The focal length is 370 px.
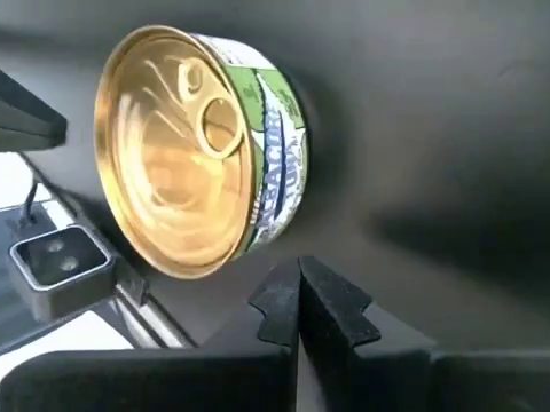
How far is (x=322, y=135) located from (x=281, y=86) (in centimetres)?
2.1

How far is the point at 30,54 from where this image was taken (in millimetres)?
252

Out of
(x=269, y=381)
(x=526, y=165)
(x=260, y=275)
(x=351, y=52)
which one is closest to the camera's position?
(x=269, y=381)

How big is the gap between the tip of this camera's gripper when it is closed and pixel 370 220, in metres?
0.029

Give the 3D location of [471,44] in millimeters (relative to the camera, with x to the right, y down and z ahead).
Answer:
(49, -40, 94)

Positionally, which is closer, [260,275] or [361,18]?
[361,18]

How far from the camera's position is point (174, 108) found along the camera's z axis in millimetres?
118

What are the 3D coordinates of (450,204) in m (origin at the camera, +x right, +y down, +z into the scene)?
(0.049, 0.000, 0.105)

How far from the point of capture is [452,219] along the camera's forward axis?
10.5 cm

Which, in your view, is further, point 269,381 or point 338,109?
point 338,109

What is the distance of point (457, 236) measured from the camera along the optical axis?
10.6 centimetres

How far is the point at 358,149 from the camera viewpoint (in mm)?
118

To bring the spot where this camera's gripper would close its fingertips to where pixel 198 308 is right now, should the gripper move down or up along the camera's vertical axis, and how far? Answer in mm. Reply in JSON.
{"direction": "down", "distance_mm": 34}

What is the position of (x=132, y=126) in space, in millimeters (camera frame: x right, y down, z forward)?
(-51, -28, 131)

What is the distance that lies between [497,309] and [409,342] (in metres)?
0.059

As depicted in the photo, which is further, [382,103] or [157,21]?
[157,21]

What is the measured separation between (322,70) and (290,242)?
6.3cm

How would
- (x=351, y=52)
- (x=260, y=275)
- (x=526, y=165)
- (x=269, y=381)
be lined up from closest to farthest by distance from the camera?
(x=269, y=381), (x=526, y=165), (x=351, y=52), (x=260, y=275)

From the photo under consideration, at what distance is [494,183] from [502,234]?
14mm

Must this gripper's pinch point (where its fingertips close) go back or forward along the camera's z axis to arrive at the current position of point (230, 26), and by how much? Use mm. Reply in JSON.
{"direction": "forward", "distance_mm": 30}

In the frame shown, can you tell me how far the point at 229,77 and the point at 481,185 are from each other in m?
0.073

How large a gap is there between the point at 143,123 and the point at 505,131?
109mm

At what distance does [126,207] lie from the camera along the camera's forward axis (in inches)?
5.52

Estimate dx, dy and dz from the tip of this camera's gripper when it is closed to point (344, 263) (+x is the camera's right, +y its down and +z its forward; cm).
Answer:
(1.6, 0.1, 2.1)

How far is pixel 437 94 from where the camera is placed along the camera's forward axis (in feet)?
0.331

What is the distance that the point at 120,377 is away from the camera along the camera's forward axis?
3.5cm

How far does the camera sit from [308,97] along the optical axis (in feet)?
0.411
